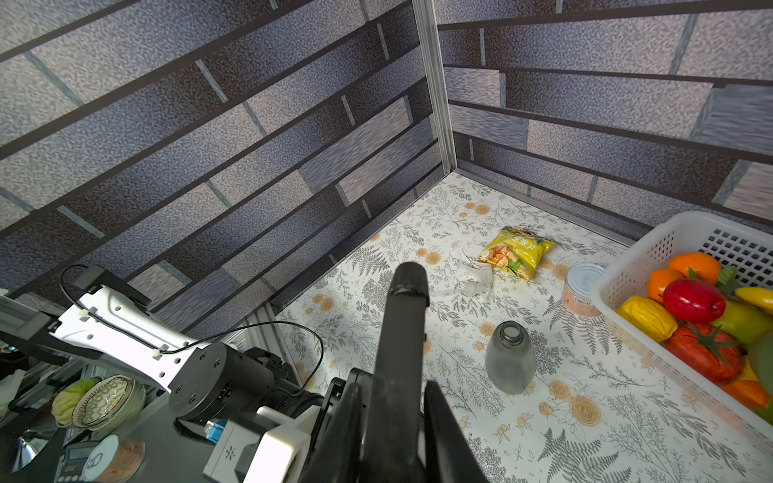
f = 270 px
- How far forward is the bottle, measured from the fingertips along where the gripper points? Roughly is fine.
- 225 mm
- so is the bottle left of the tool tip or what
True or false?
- false
